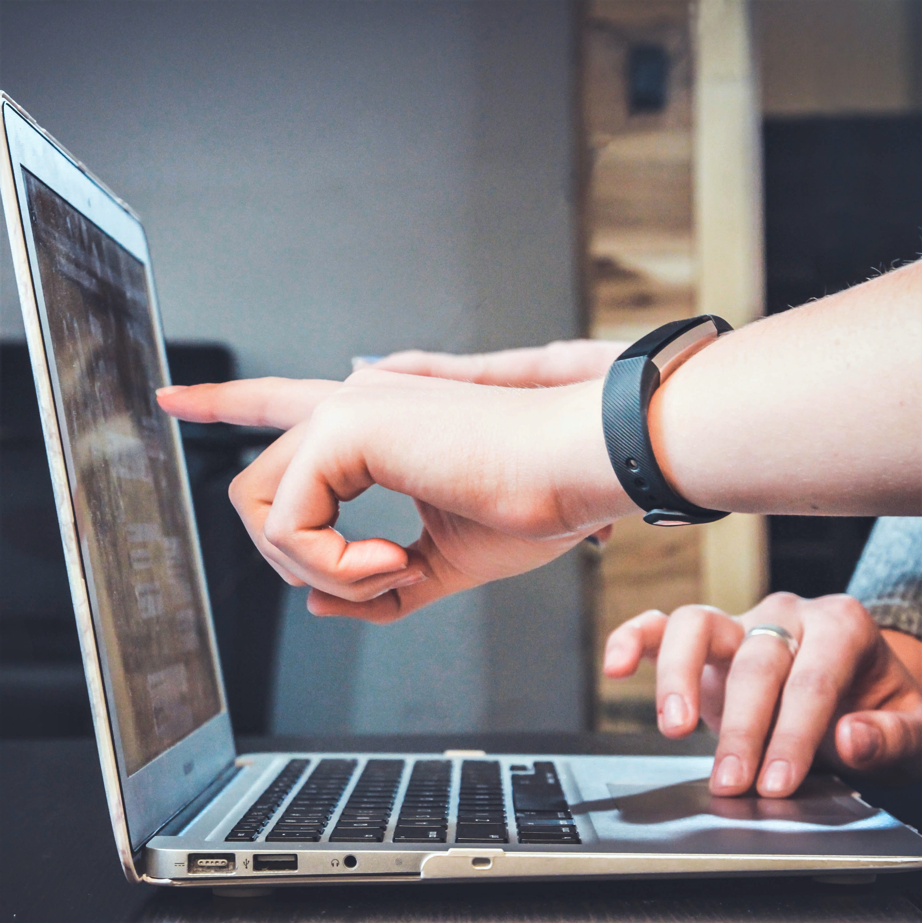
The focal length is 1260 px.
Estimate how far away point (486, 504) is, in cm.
37.5
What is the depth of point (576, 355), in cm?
55.0
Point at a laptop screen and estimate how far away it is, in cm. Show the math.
Position in the image: (125, 484)
Endpoints: (37, 179), (170, 742)
Apparent size = sqrt((170 - 37)^2 + (742 - 179)^2) = 578 px
Physical size ≈ 19.1 cm
Distance = focal length * physical size / apparent size = 1260 * 19.1 / 578 = 41.6 cm
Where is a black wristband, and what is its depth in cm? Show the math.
Position in the image: (633, 421)
Endpoints: (645, 521), (657, 328)
Apparent size = sqrt((657 - 645)^2 + (521 - 328)^2) = 193 px
Physical size ≈ 5.5 cm
Distance = focal length * physical size / apparent size = 1260 * 5.5 / 193 = 35.9 cm
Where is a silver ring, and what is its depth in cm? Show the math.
Position in the image: (775, 634)
Endpoints: (751, 628), (799, 645)
Apparent size = sqrt((799 - 751)^2 + (645 - 628)^2) = 51 px
Physical size ≈ 1.8 cm
Distance = focal length * physical size / apparent size = 1260 * 1.8 / 51 = 44.5 cm
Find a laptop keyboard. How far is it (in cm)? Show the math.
Position in the image: (416, 804)
Endpoints: (253, 804), (565, 804)
Apparent size = 565 - 253 = 312 px
Physical size ≈ 9.8 cm
Distance = focal length * physical size / apparent size = 1260 * 9.8 / 312 = 39.6 cm
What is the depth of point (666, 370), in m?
0.362
